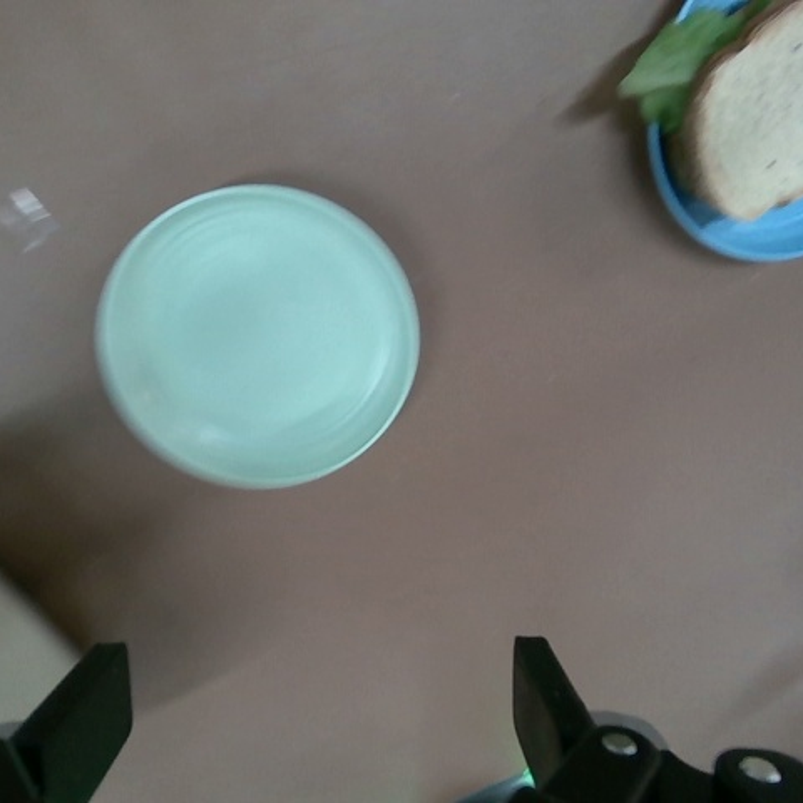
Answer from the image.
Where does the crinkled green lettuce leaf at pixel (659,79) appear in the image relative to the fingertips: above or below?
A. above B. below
A
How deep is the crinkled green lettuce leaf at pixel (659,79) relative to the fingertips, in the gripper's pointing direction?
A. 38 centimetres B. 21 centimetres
B
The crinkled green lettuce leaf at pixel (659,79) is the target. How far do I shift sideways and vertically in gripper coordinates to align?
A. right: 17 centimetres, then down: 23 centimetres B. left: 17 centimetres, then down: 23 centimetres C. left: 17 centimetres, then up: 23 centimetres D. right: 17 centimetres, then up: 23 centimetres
D
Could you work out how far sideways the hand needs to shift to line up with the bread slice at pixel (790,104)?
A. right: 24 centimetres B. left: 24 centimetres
A
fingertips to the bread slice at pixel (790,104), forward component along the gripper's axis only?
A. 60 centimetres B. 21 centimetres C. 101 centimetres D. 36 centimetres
B
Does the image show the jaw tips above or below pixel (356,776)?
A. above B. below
A
